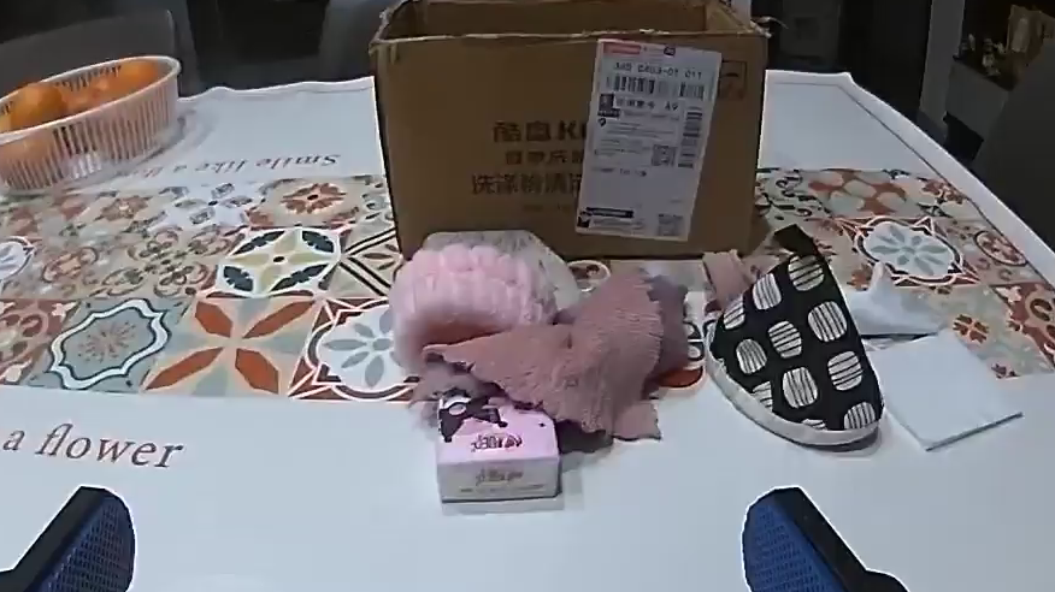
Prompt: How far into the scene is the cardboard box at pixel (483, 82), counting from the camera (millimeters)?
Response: 418 millimeters

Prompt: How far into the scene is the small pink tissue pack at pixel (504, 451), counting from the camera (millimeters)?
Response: 304 millimeters

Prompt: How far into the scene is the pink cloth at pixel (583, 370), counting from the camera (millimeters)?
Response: 325 millimeters

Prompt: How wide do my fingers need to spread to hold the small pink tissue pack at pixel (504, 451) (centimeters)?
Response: 5.1 centimeters

